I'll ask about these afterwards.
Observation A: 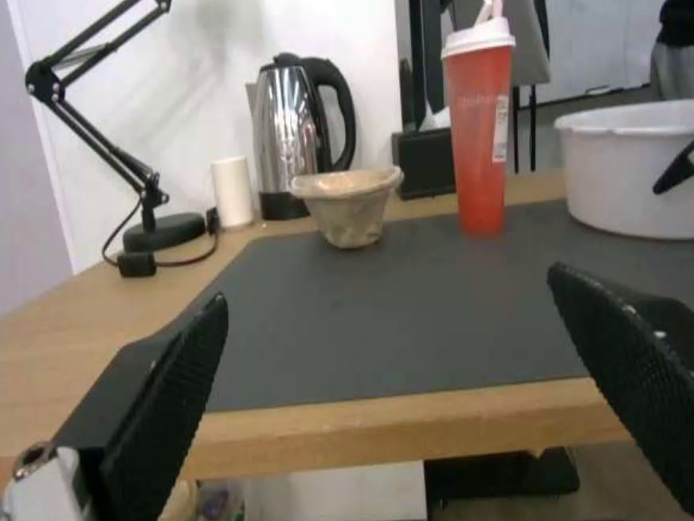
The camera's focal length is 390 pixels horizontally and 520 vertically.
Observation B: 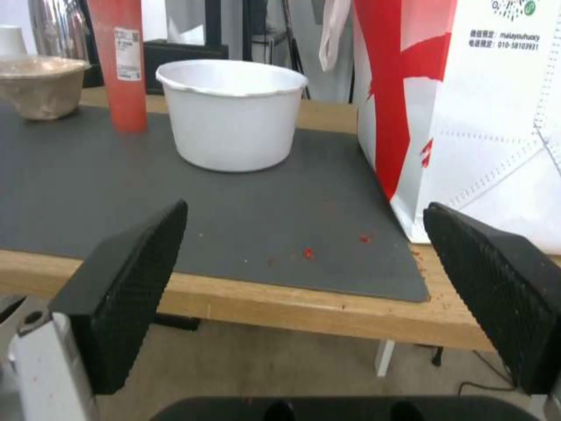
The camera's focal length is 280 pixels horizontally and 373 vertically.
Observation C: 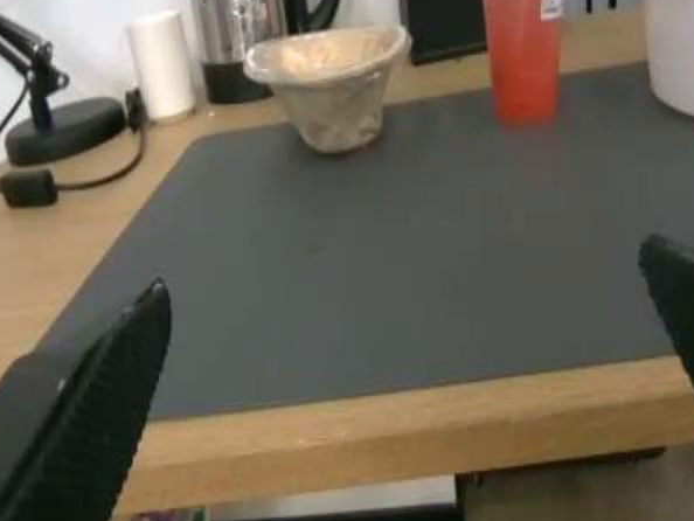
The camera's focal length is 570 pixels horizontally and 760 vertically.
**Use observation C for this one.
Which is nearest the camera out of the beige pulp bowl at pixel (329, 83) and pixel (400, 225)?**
pixel (400, 225)

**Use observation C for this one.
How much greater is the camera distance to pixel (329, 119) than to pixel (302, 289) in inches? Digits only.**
5.6

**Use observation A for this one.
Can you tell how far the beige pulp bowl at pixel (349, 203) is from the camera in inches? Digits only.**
18.3

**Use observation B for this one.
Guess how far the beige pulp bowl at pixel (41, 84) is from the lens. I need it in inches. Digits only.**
18.8

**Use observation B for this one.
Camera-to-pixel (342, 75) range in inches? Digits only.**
119.1

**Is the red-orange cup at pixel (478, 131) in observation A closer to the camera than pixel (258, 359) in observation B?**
Yes.

